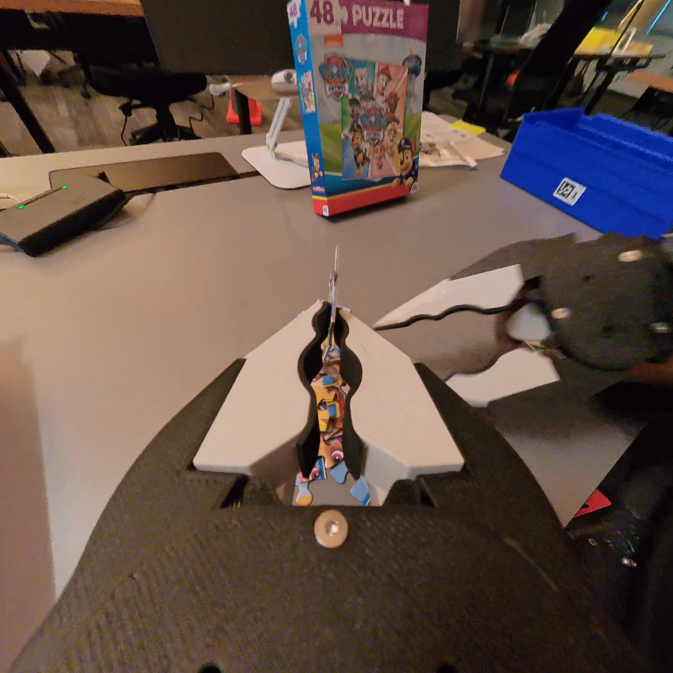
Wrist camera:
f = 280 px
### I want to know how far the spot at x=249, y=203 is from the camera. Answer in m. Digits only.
0.426

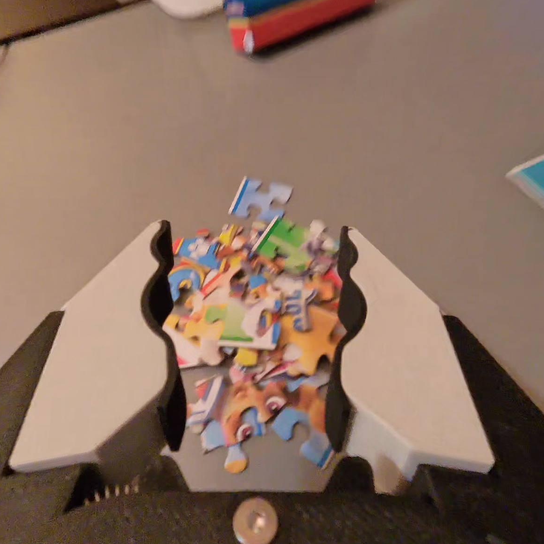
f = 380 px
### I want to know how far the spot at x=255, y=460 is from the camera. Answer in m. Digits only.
0.193

